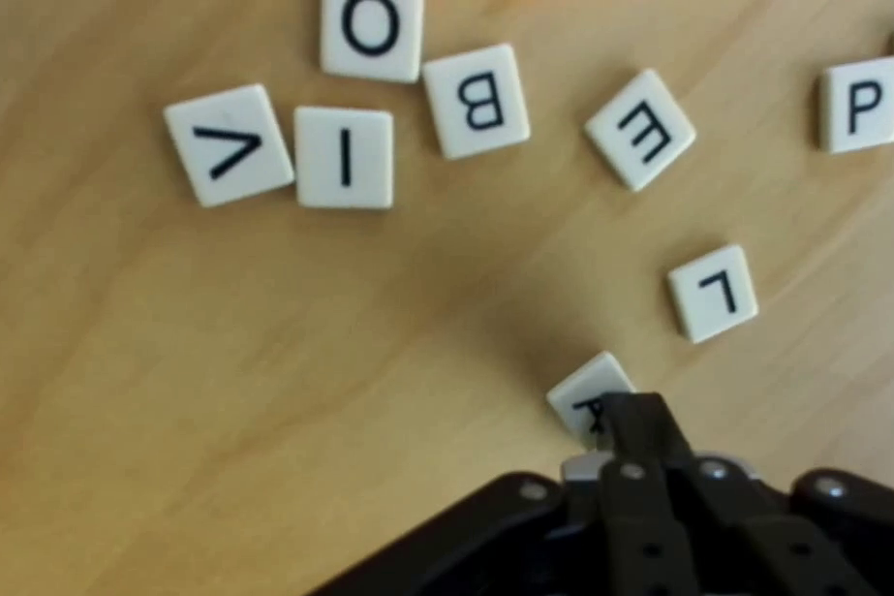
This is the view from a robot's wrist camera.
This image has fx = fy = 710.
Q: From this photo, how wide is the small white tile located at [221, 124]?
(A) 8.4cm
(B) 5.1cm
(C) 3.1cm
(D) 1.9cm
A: (D)
